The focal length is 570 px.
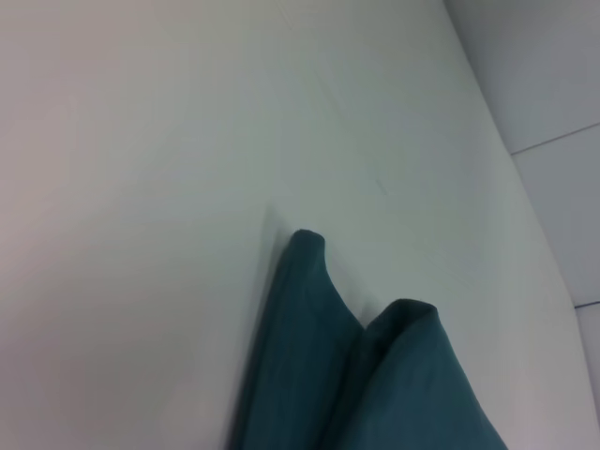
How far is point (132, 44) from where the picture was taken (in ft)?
0.632

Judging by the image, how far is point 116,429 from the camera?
0.142 m

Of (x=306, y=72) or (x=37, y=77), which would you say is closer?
(x=37, y=77)

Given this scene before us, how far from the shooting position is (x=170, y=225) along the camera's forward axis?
0.595 feet

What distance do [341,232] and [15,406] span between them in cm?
19.4

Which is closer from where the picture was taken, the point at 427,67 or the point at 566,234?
the point at 427,67

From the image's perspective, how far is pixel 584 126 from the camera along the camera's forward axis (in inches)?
35.01

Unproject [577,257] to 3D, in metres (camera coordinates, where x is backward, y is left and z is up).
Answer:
(-1.049, -0.515, -0.051)

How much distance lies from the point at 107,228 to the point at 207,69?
9.6 cm

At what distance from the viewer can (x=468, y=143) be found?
2.218 ft

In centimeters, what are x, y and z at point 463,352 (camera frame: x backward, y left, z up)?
(-41.7, -12.3, -8.9)

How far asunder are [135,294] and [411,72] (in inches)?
17.13

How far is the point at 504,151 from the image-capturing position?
3.006 ft

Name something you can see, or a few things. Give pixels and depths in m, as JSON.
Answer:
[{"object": "shirt", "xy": [375, 393], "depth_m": 0.225}]

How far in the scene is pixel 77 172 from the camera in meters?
0.156

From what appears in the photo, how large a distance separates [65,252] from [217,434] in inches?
2.82

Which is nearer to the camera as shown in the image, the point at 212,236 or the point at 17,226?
the point at 17,226

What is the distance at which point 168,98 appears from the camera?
20.1 centimetres
